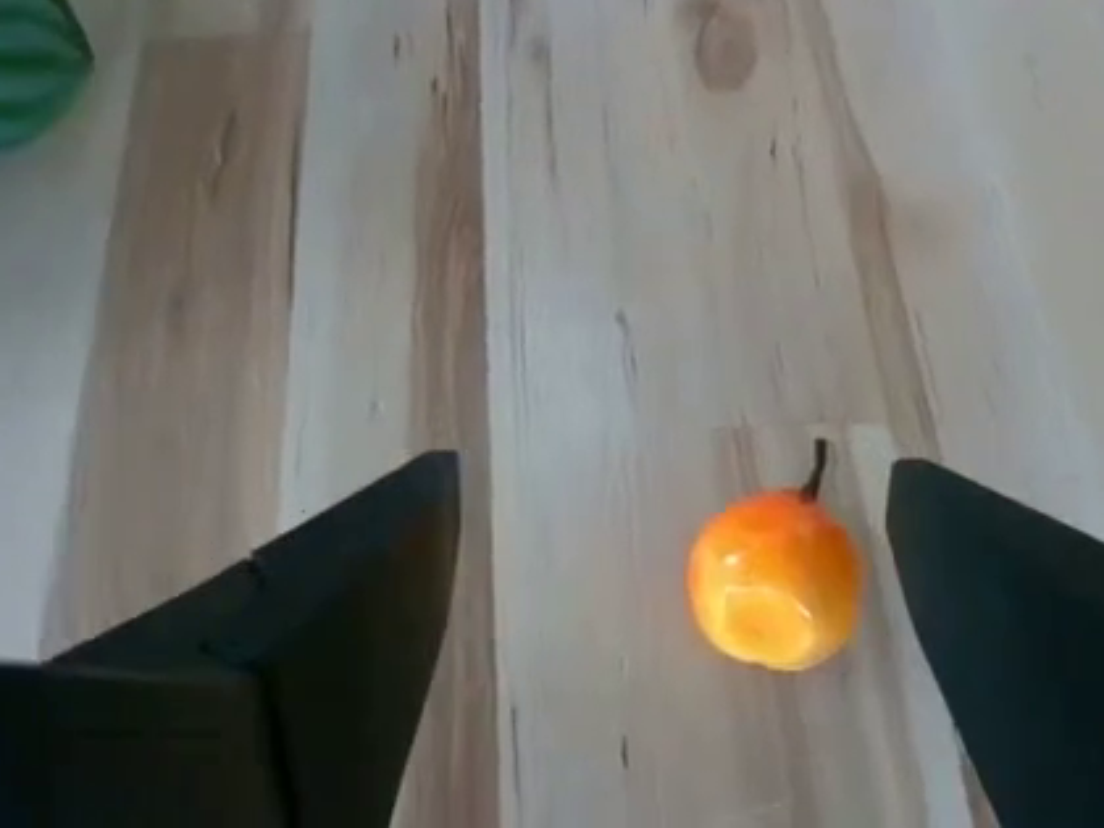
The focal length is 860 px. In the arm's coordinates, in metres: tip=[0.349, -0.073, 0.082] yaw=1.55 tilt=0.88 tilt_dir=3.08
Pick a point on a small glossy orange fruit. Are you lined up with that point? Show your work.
Small glossy orange fruit: pixel (771, 579)
Going straight down, the gripper lands at: (641, 632)
Offset right in the picture ≈ 0.021 m
Offset up in the picture ≈ 0.003 m
Picture right, in the arm's axes = (cos(yaw), sin(yaw)) = (cos(1.55), sin(1.55)) = (0.021, 1.000)
Picture up, in the arm's axes = (-sin(yaw), cos(yaw)) = (-1.000, 0.021)
Move = offset right × picture right + offset up × picture up = 0.021 × (0.021, 1.000) + 0.003 × (-1.000, 0.021) = (-0.003, 0.021) m
New position = tip + move = (0.349, -0.073) + (-0.003, 0.021) = (0.346, -0.052) m
Length of the move = √((-0.003)² + 0.021²) = 0.021 m
Lined up (within 0.02 m)? 0.021 ≥ 0.02, so no
